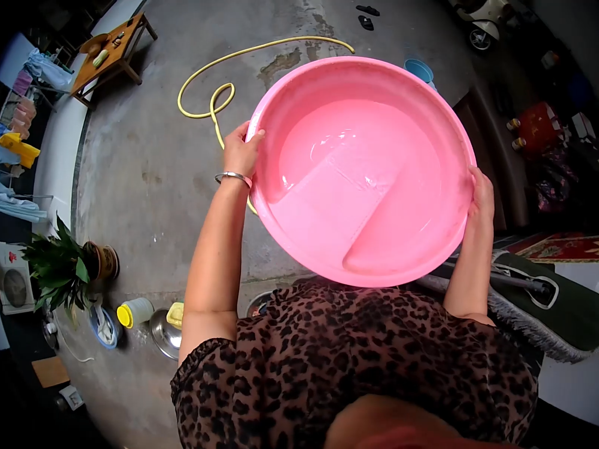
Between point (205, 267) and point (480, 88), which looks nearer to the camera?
point (205, 267)

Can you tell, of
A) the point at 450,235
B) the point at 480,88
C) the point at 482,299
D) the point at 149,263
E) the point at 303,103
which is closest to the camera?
the point at 482,299

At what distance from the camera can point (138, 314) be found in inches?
48.75

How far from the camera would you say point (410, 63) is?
4.147ft

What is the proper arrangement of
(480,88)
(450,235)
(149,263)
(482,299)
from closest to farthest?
(482,299), (450,235), (480,88), (149,263)

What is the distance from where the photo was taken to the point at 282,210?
0.400 meters

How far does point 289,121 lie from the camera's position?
48.2cm

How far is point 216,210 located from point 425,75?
5.909 ft

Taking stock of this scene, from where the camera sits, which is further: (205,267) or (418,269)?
(418,269)

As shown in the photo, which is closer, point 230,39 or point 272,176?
point 272,176

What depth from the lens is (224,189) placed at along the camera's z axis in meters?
0.335

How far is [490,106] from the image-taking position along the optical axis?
93.0 centimetres

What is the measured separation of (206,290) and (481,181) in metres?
0.527

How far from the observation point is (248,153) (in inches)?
13.60

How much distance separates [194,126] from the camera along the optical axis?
1661mm

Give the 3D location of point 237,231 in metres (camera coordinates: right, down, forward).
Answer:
(-0.100, 0.011, 0.359)

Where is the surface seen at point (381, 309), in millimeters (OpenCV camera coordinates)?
(107, 116, 281)

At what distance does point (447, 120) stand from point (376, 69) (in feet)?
0.693

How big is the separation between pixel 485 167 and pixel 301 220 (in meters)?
1.500

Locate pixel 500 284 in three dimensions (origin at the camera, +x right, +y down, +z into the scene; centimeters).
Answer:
(65.6, 21.5, 52.5)

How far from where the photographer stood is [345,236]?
1.381ft

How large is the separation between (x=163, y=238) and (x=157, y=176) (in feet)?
1.660

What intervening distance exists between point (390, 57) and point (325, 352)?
2297 mm
